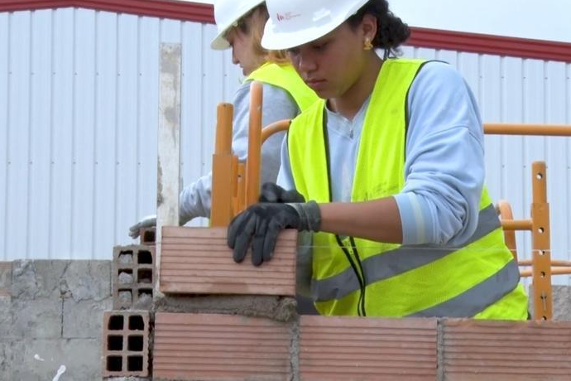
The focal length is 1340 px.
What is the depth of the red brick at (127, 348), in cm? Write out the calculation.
Edges: (127, 310), (127, 377)
Actual span ≈ 16.3 cm
Span in pixels = 377 - 310 = 67 px
Distance = focal length × actual span / span in pixels = 1340 × 16.3 / 67 = 326.0 cm
